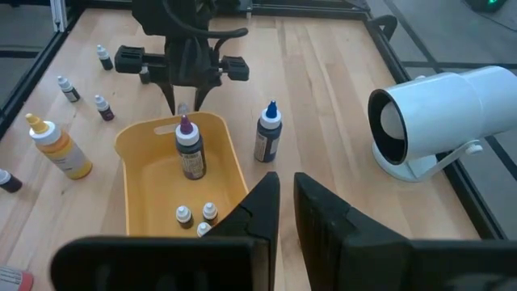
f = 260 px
If sunlight bounced off a mirror at the blue bottle at (268, 132) and landed on the white cylinder at (448, 113), which way in the frame would the reflected light travel, right or left?
=> right
Suppose the image is mirrored across its vertical midline. Is the white cylinder at (448, 113) then left or right of centre?
=> left
